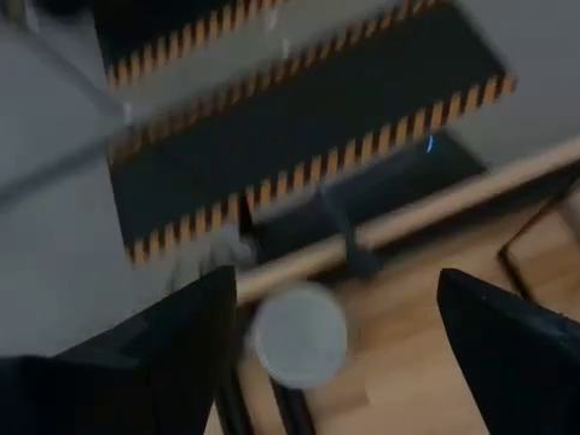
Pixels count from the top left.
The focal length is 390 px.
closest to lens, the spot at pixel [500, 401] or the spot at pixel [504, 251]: the spot at pixel [500, 401]
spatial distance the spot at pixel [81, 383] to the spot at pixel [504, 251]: 14.4 inches
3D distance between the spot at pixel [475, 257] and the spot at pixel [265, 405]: 9.2 inches
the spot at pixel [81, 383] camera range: 1.7 inches
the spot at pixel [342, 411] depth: 13.3 inches
